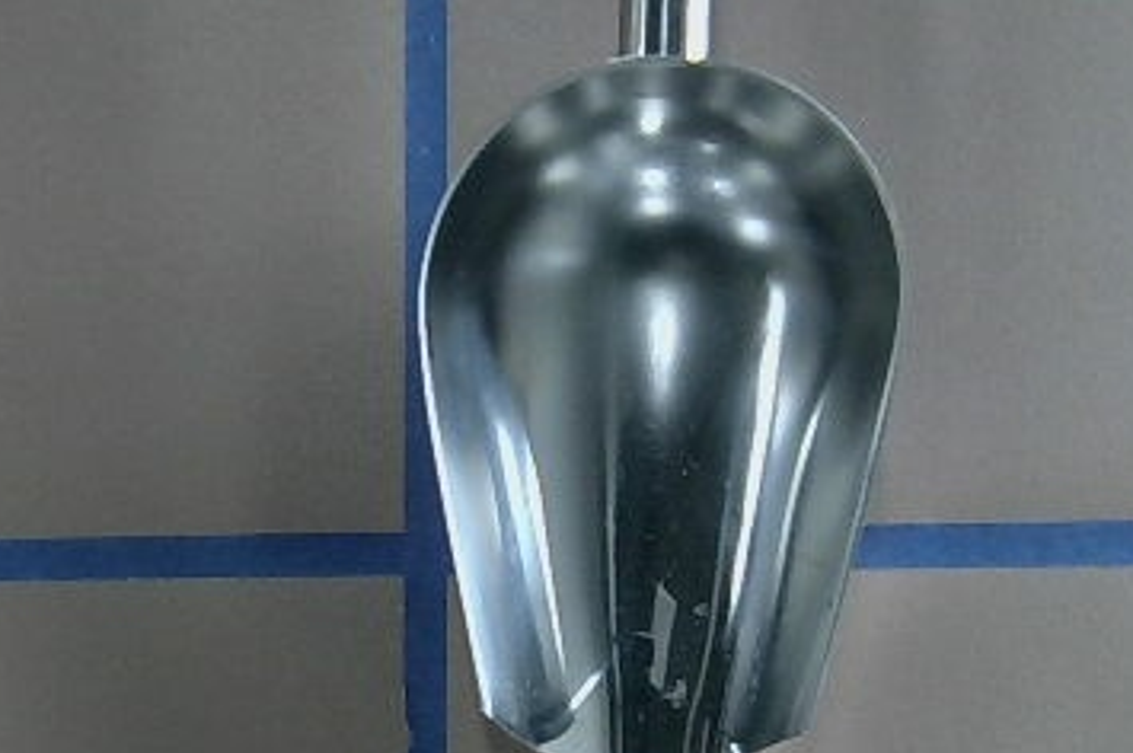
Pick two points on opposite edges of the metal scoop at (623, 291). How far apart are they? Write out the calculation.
Physical size ≈ 9.6 cm
Opposite edges: (419, 291), (898, 291)
Size in pixels = 898 − 419 = 479 px
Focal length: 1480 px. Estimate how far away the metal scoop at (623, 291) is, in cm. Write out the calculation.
Distance from the camera = focal length × physical size ÷ size in pixels = 1480 × 9.6 ÷ 479 = 29.7 cm
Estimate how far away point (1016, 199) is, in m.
0.334
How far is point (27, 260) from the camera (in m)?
0.351
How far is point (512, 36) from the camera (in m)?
0.346
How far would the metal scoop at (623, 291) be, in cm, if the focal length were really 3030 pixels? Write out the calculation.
Distance from the camera = focal length × physical size ÷ size in pixels = 3030 × 9.6 ÷ 479 = 60.7 cm
